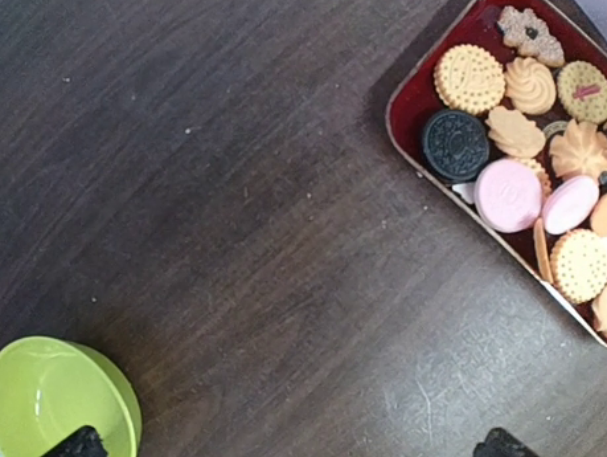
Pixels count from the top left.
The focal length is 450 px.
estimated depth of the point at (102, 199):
28.2 cm
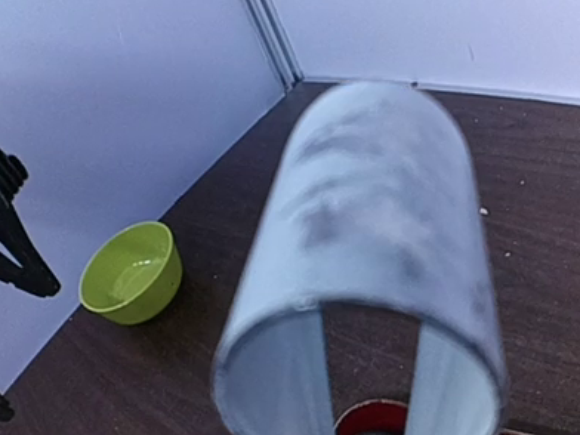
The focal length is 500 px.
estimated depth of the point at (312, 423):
6.8 cm
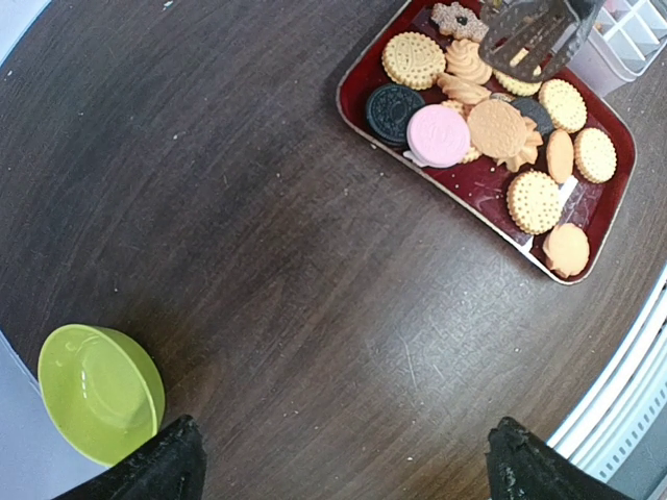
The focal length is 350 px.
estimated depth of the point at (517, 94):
23.8 cm
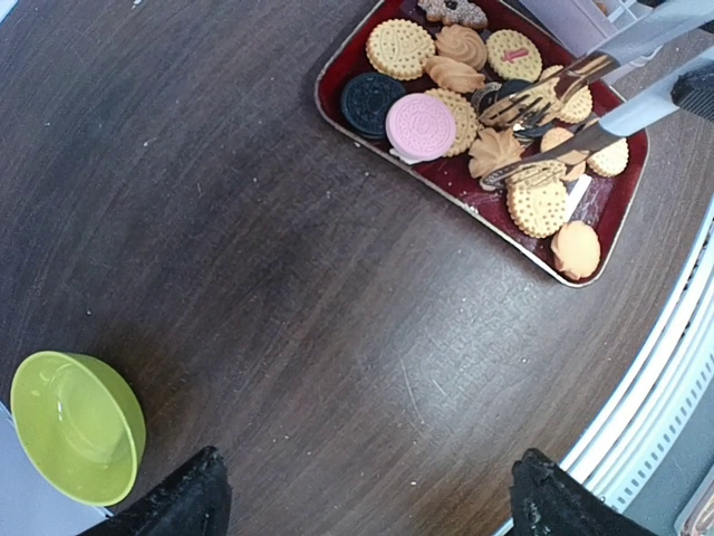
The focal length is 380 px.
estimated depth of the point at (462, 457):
25.6 cm
